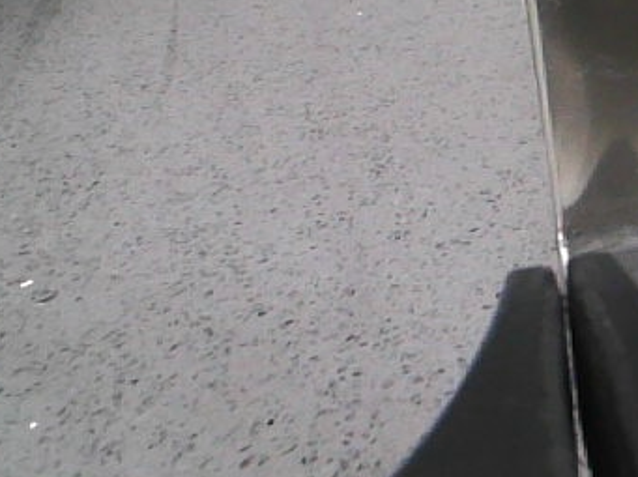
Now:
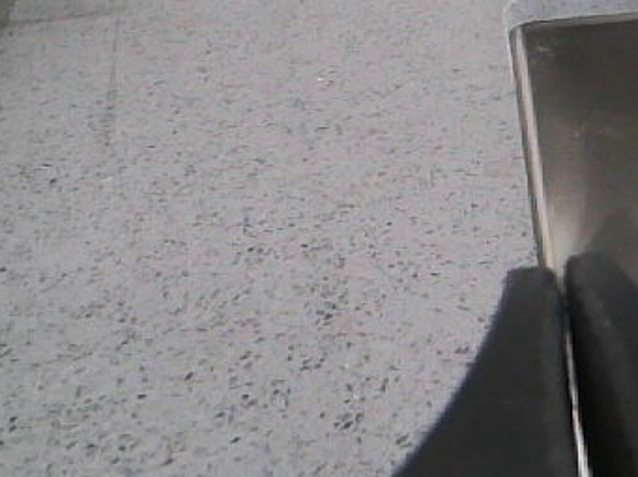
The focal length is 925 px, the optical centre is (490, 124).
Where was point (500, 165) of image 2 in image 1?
[514, 72]
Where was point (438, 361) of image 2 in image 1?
[466, 200]
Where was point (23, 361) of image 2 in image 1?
[136, 203]
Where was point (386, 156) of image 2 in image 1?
[418, 67]
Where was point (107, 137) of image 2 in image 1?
[181, 56]
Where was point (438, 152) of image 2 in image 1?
[462, 64]
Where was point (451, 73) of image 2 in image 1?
[472, 8]
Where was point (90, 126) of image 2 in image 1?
[166, 48]
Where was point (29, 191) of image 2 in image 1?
[121, 93]
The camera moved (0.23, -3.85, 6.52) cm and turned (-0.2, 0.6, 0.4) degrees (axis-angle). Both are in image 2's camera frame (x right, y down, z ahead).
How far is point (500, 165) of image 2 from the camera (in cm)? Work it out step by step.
Same point in image 1: (514, 72)
Lens distortion: small
Corrected for the turn = (514, 72) rotated by (0.2, -0.6, -0.4) degrees = (504, 69)
Parallax in y = 69 − 165 = -96 px
Pixels from centre = 69 − 124 = -55 px
Depth = (focal length × move down − pixels from centre × move ahead) / parallax = (925 × (-3.85) − (-55) × 6.52) / (-96) = (-3561.25 − (-358.6)) / (-96) = -3202.65 / (-96) = 33.4 cm
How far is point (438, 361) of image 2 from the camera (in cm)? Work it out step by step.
Same point in image 1: (466, 200)
Lens distortion: small
Corrected for the turn = (466, 200) rotated by (0.2, -0.6, -0.4) degrees = (457, 197)
Parallax in y = 197 − 361 = -164 px
Pixels from centre = 197 − 124 = 73 px
Depth = (focal length × move down − pixels from centre × move ahead) / parallax = (925 × (-3.85) − 73 × 6.52) / (-164) = (-3561.25 − 475.96) / (-164) = -4037.21 / (-164) = 24.6 cm
